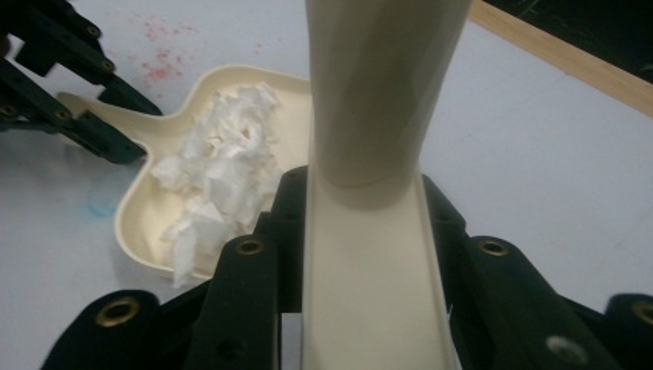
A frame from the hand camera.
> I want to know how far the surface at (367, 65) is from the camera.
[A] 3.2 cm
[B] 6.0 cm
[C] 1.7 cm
B
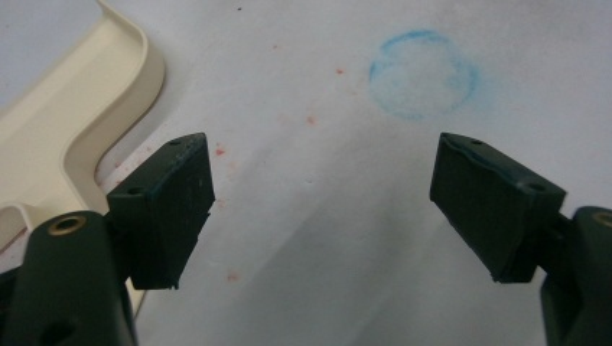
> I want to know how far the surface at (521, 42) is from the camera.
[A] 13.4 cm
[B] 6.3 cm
A
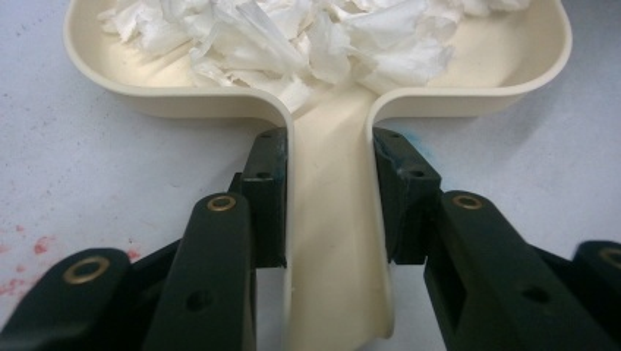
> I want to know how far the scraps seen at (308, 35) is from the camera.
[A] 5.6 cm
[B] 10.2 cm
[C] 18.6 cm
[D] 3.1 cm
B
